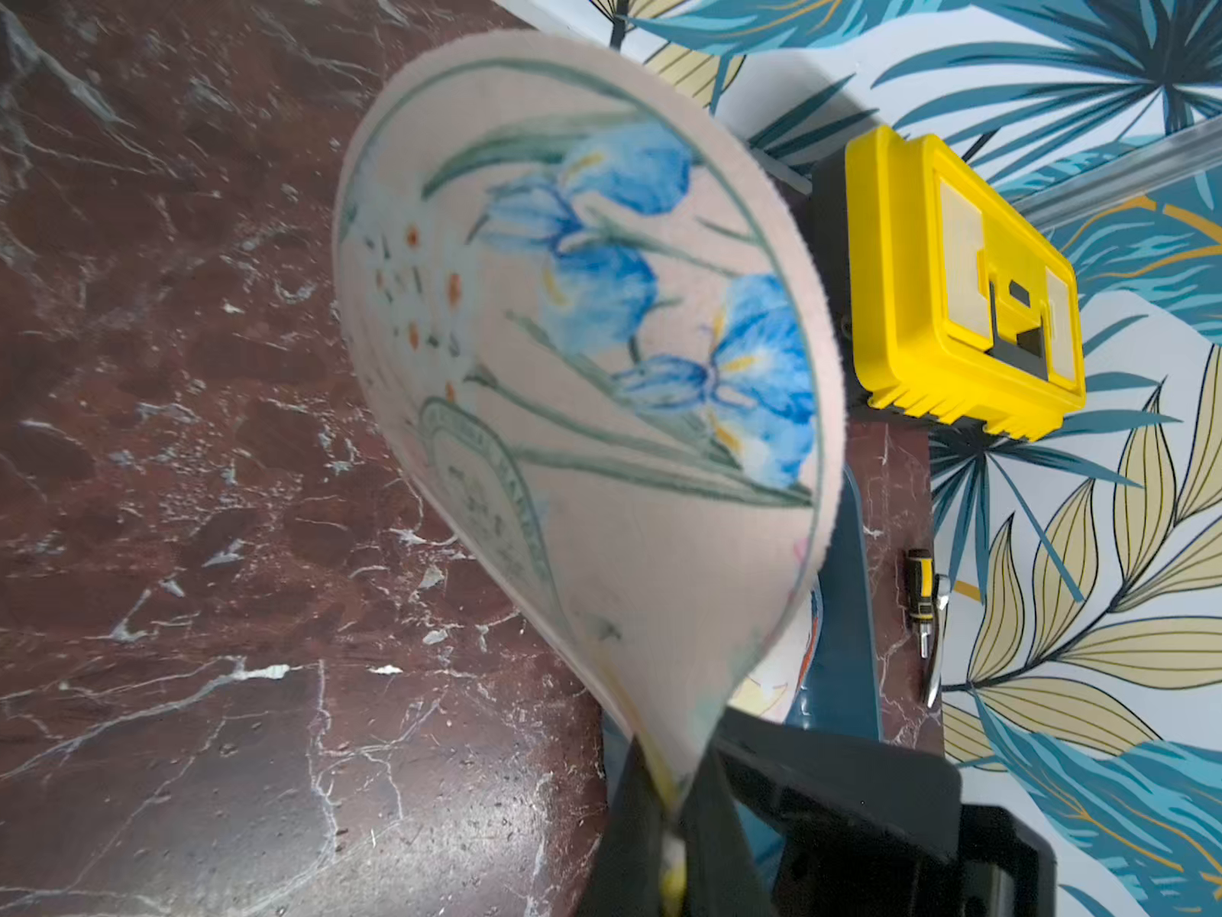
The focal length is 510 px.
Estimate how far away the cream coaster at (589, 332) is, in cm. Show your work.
Real span ≈ 9.8 cm
Opposite edges: (395, 76), (803, 609)
Span in pixels = √((803 - 395)² + (609 - 76)²) = 671 px
Depth = focal length · real span / span in pixels = 510 · 9.8 / 671 = 7.4 cm
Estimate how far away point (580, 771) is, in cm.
34.4
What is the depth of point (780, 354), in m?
0.07
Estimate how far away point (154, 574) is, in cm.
22.8
